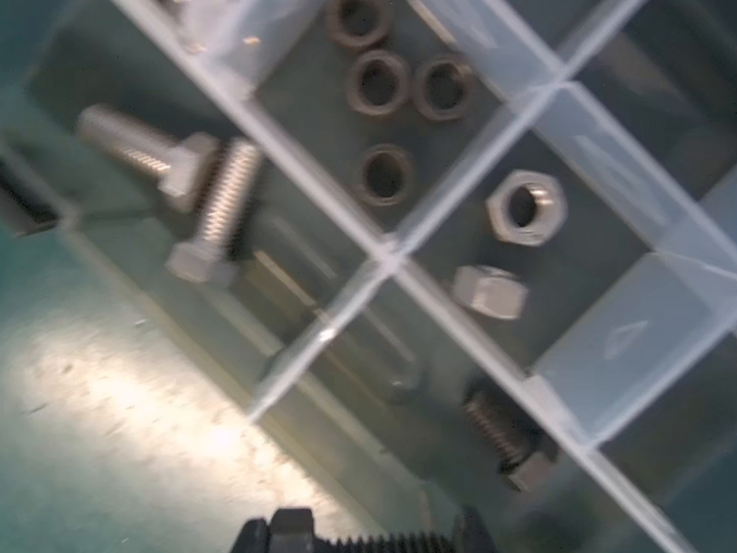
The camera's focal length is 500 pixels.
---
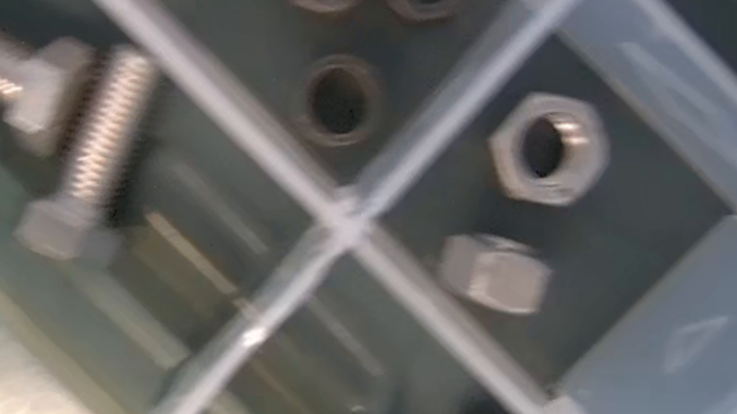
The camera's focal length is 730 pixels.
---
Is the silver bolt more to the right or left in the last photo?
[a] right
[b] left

b

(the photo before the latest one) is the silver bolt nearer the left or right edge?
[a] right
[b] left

b

